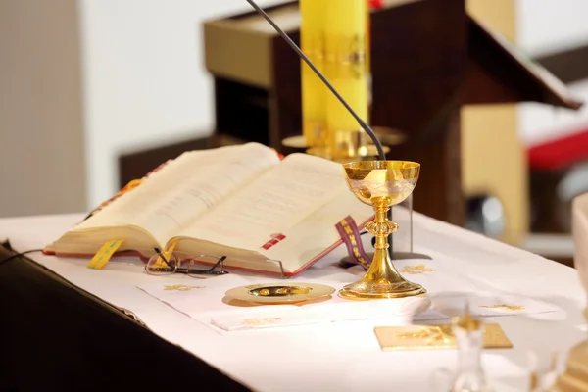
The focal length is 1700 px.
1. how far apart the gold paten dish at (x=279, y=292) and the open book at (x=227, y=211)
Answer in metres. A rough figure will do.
Around 0.33 m.
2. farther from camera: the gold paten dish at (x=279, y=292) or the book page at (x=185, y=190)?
The book page.
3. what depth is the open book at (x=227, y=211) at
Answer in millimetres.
Around 2632 mm.
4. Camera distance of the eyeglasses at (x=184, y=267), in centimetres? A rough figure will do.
Around 256 cm.
